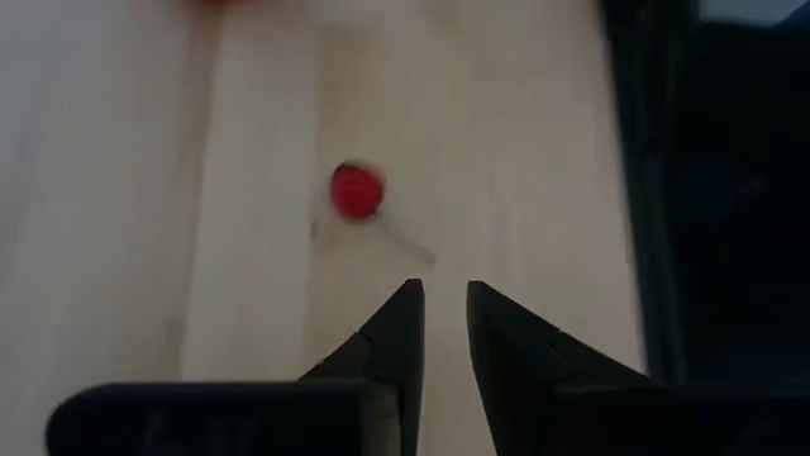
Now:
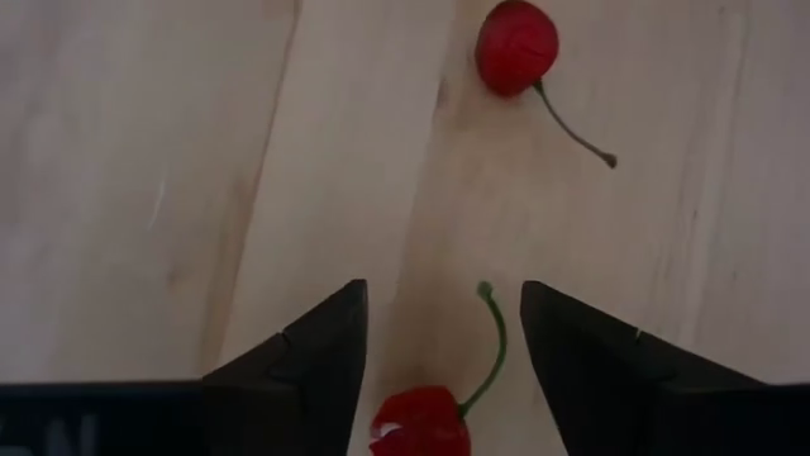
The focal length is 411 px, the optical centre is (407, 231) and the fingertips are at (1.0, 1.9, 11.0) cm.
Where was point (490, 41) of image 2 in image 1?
[336, 192]
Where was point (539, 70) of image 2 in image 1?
[372, 206]
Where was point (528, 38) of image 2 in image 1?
[359, 189]
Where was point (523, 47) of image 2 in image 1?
[357, 194]
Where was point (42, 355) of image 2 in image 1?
out of view
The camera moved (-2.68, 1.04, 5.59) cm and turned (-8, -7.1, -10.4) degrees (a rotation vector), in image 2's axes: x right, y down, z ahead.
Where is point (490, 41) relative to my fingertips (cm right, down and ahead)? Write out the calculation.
In image 1: (336, 192)
Lens distortion: small
Corrected for the turn = (336, 192) rotated by (8, 7.1, 10.4) degrees = (400, 126)
Disparity in x = 400 - 490 = -90 px
Pixels from centre = 400 - 407 = -7 px
Depth = (focal length × move right - pixels from centre × move ahead) / disparity = (411 × (-2.68) - (-7) × 5.59) / (-90) = (-1101.48 - (-39.13)) / (-90) = -1062.35 / (-90) = 11.8 cm
Right of the camera = (x - centre x) × depth / focal length = (490 - 407) × 11.8 / 411 = 2.4 cm
Down from the camera = (y - centre y) × depth / focal length = (41 - 231) × 11.8 / 411 = -5.5 cm
From the fingertips = (right, down, depth) - fingertips = (2.4, -5.5, 11.8) - (1.0, 1.9, 11.0) = (1.4, -7.4, 0.8) cm
If I closed now, would that point be between the fingertips? no
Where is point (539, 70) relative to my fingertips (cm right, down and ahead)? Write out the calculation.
In image 1: (372, 206)
Lens distortion: small
Corrected for the turn = (372, 206) rotated by (8, 7.1, 10.4) degrees = (433, 146)
Disparity in x = 433 - 539 = -106 px
Pixels from centre = 433 - 407 = 26 px
Depth = (focal length × move right - pixels from centre × move ahead) / disparity = (411 × (-2.68) - 26 × 5.59) / (-106) = (-1101.48 - 145.34) / (-106) = -1246.82 / (-106) = 11.8 cm
Right of the camera = (x - centre x) × depth / focal length = (539 - 407) × 11.8 / 411 = 3.8 cm
Down from the camera = (y - centre y) × depth / focal length = (70 - 231) × 11.8 / 411 = -4.6 cm
From the fingertips = (right, down, depth) - fingertips = (3.8, -4.6, 11.8) - (1.0, 1.9, 11.0) = (2.8, -6.5, 0.8) cm
If I closed now, would that point be between the fingertips? no
